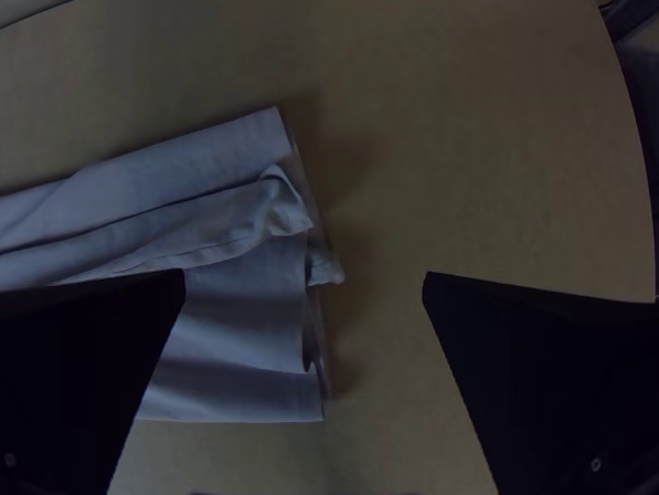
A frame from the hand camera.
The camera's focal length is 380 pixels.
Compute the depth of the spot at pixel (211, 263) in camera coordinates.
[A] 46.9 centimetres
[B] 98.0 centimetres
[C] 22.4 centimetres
C
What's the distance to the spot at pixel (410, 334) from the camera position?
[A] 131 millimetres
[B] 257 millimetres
B
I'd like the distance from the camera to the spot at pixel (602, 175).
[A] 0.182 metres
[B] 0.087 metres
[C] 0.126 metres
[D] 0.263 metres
D
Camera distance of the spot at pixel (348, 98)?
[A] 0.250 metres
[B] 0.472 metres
A
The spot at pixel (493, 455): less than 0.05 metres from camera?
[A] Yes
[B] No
B
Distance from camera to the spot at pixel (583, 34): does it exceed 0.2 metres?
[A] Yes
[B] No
A
